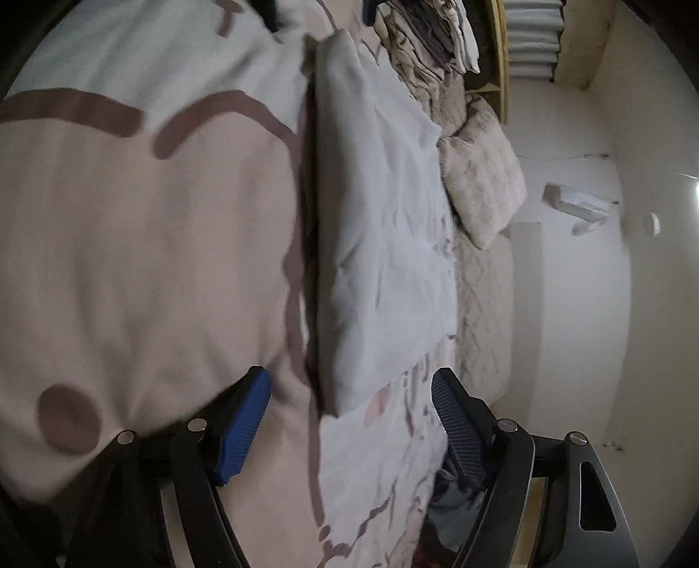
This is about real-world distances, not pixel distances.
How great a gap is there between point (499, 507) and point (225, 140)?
133 mm

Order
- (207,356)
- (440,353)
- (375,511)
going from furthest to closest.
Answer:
(440,353) → (375,511) → (207,356)

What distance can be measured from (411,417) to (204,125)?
0.331m

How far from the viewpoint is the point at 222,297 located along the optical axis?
0.081 meters

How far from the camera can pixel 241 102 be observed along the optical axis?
79mm

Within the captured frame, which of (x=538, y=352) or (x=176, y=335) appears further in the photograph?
(x=538, y=352)

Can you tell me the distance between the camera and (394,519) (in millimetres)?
248

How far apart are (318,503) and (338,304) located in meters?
0.114

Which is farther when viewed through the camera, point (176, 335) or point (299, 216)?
point (299, 216)

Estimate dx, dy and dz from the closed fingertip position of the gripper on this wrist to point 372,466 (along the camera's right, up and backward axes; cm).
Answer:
(1.7, -9.9, -5.9)

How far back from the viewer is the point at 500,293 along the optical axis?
79.3 centimetres

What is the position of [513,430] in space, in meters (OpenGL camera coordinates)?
(0.050, -0.040, -0.064)

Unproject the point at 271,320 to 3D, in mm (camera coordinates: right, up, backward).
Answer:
(-31, -8, -103)

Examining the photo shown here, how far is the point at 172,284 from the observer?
6.3cm

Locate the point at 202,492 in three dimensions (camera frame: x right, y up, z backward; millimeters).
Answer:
(-34, -44, -43)

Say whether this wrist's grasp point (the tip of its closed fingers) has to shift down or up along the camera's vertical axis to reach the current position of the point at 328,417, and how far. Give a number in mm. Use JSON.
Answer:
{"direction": "down", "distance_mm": 28}

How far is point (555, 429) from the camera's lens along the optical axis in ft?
3.363

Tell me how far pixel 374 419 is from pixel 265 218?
164mm

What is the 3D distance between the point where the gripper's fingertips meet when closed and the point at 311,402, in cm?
2.5

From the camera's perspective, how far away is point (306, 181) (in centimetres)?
12.2

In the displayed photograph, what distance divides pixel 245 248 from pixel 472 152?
2.347 ft

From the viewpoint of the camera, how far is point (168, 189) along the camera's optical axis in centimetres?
5.9

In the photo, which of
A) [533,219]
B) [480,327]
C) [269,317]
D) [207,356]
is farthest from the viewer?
[533,219]

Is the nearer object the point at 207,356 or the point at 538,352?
the point at 207,356

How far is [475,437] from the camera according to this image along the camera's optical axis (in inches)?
2.69

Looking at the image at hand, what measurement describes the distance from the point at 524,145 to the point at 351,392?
1447mm

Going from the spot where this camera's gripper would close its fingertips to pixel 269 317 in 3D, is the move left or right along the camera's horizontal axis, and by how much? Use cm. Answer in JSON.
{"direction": "left", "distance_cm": 3.3}
